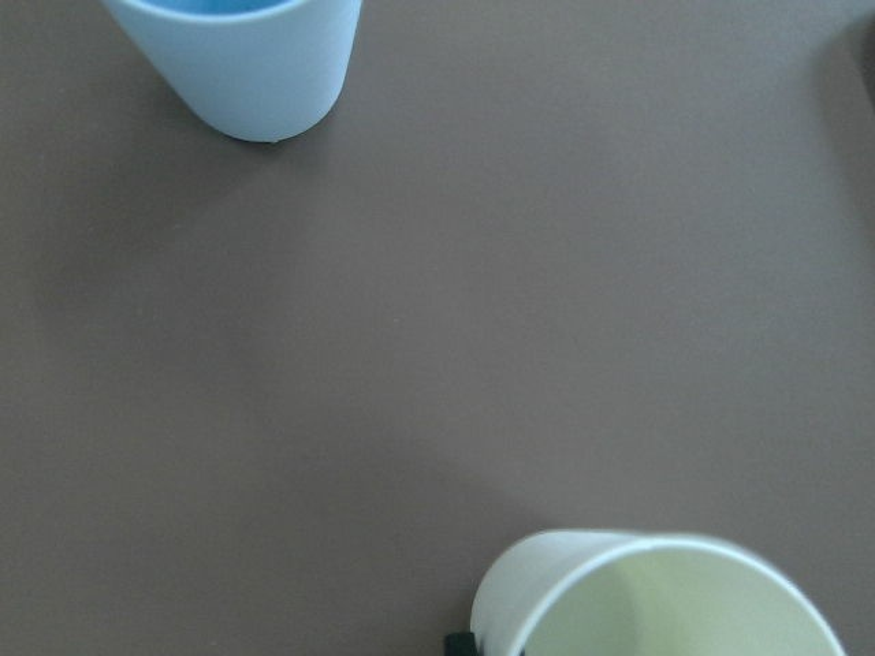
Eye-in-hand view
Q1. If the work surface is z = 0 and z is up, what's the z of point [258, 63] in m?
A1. It's 0.060 m up.

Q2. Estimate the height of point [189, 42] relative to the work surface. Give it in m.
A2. It's 0.071 m up.

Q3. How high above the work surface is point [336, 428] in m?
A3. It's 0.000 m up.

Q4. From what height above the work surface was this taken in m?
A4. The camera is at 0.214 m.

